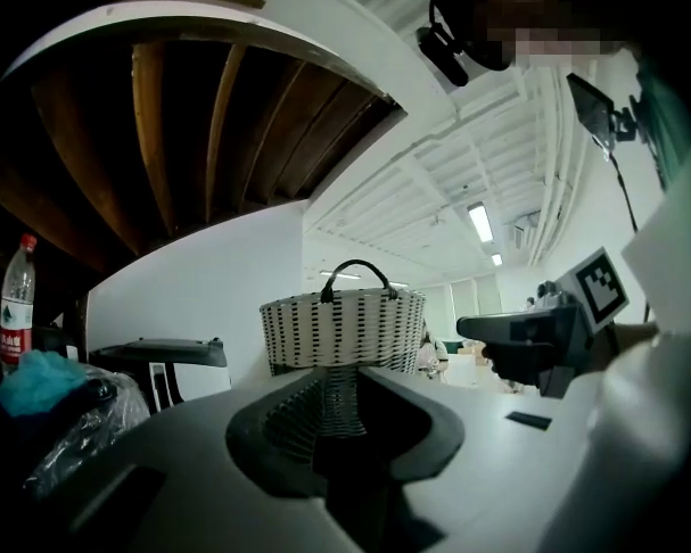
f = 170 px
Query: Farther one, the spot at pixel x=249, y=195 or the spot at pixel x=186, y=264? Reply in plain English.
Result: The spot at pixel x=249, y=195 is the more distant one.
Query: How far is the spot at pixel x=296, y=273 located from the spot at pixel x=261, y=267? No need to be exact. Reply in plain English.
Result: My estimate is 36 cm.
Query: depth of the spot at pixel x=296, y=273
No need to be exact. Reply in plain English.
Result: Roughly 165 cm.
